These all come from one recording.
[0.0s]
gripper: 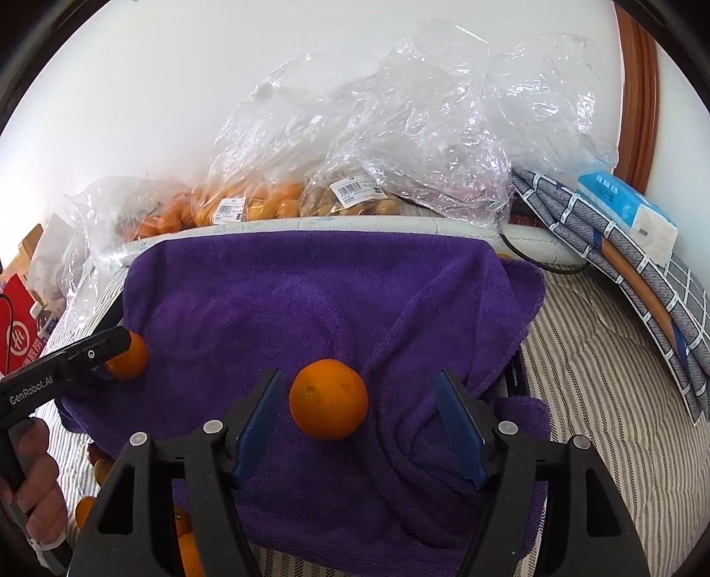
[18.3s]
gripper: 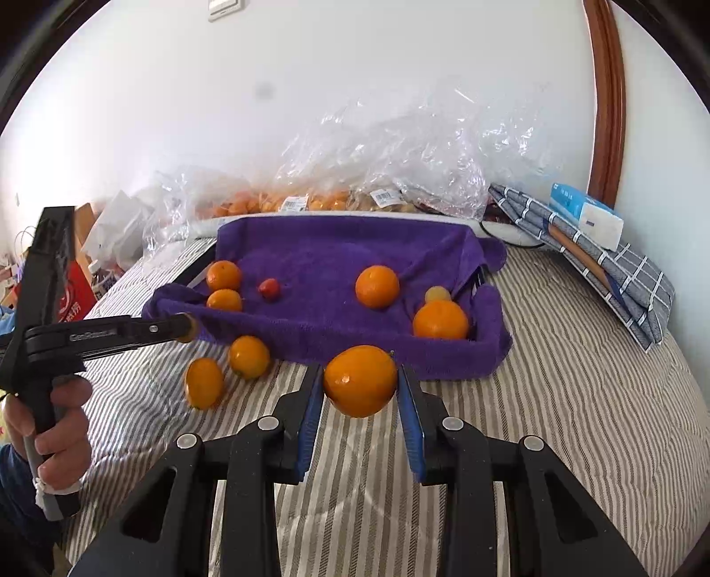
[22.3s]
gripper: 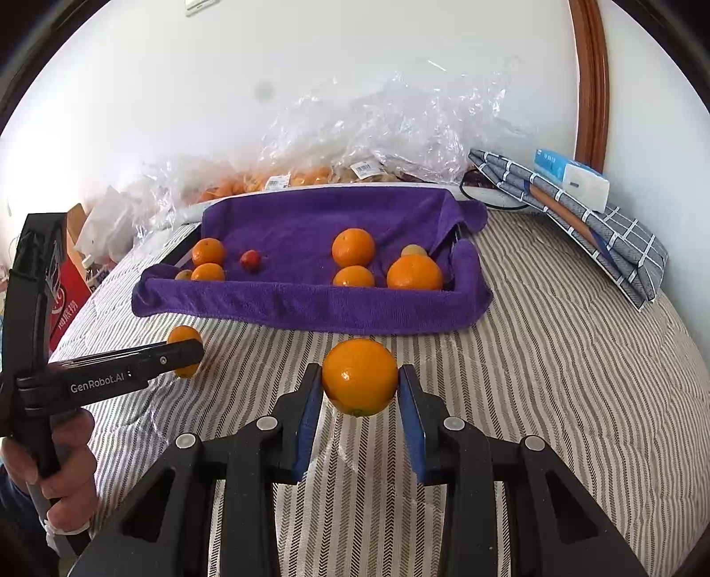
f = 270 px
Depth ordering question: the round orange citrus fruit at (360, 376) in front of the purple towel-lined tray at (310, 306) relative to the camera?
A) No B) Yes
B

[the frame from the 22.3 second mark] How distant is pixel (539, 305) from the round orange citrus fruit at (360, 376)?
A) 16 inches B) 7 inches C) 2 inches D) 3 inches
B

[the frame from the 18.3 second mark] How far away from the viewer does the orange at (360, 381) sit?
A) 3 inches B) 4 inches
B

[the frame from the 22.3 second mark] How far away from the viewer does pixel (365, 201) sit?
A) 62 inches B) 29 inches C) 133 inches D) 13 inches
D

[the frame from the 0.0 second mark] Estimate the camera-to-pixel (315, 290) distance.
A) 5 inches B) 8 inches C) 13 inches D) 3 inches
B

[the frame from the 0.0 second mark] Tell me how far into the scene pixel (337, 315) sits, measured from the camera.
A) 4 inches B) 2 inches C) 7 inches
C

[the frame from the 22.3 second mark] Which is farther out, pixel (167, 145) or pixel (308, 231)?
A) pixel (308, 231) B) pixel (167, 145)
B

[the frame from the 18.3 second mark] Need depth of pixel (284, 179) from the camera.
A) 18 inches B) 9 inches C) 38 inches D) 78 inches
A

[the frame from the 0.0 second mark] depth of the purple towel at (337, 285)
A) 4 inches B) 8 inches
B

